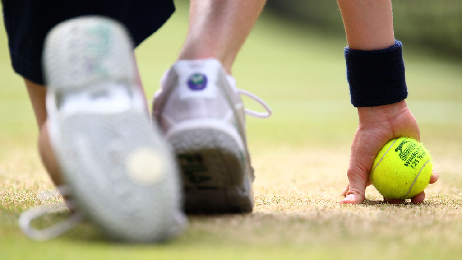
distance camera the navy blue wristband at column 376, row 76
83.4 cm.
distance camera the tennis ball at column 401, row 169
84.1 cm.
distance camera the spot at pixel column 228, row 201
70.6 cm.
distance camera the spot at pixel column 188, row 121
65.4 cm.
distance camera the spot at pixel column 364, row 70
83.9 cm.
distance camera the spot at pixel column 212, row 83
67.9 cm.
